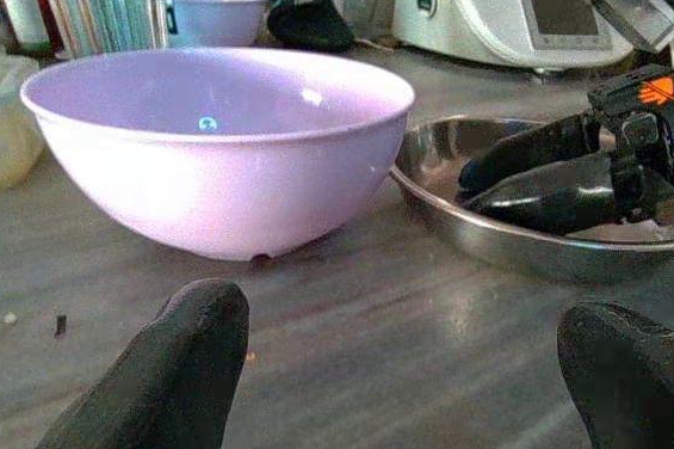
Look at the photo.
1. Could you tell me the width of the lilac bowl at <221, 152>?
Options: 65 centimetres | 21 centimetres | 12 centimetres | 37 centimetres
12 centimetres
